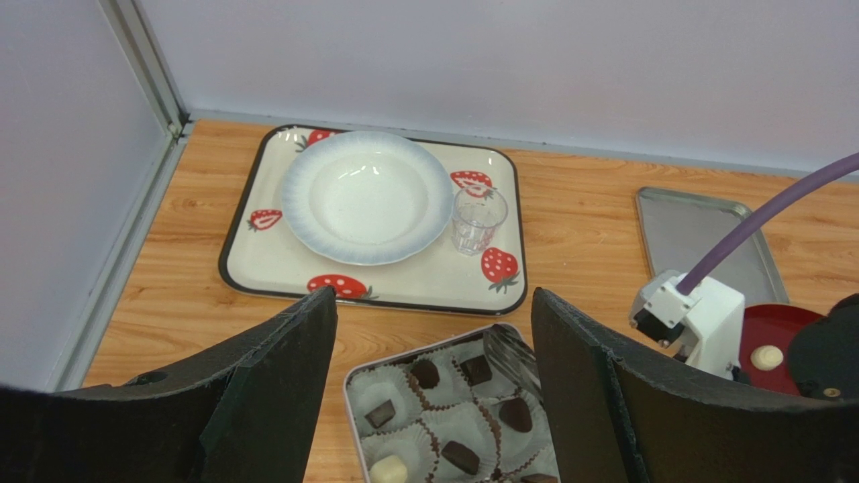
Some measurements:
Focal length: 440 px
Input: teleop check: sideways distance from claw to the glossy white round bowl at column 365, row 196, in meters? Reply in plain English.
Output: In the left-right direction, the glossy white round bowl at column 365, row 196 is displaced from the claw by 0.092 m left.
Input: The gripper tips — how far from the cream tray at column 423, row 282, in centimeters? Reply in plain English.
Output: Distance from the claw tips to the cream tray at column 423, row 282 is estimated at 37.1 cm.
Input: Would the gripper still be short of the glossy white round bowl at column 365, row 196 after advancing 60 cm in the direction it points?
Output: nope
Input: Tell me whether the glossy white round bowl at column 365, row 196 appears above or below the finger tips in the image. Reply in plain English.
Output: The glossy white round bowl at column 365, row 196 appears above the finger tips in the image.
